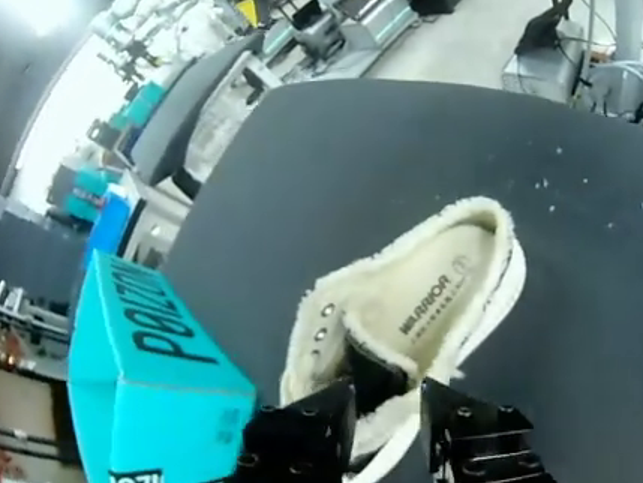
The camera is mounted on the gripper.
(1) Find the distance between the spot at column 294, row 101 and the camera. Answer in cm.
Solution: ~51.3 centimeters
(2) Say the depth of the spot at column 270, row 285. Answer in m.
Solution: ~0.357 meters
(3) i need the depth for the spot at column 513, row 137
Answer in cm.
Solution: ~23.9 centimeters
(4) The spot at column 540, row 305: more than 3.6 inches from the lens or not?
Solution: Yes
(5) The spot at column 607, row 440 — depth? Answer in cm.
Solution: ~11.0 centimeters
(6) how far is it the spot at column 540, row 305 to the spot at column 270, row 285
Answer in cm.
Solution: ~27.5 centimeters
